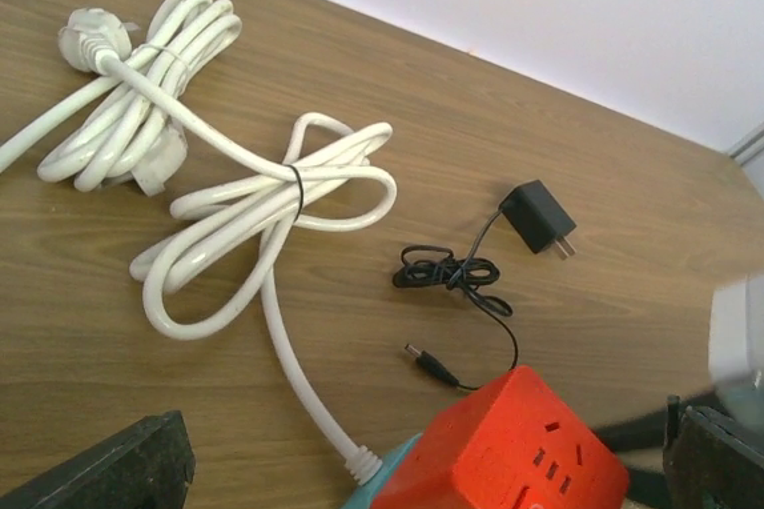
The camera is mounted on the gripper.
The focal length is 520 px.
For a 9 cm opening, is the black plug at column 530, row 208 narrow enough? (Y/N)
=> Y.
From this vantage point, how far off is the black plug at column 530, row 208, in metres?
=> 0.388 m.
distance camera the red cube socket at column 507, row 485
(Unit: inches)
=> 6.3 in or so.
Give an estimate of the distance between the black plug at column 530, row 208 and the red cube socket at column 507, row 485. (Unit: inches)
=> 10.1 in
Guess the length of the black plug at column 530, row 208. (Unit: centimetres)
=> My estimate is 6.9 cm.
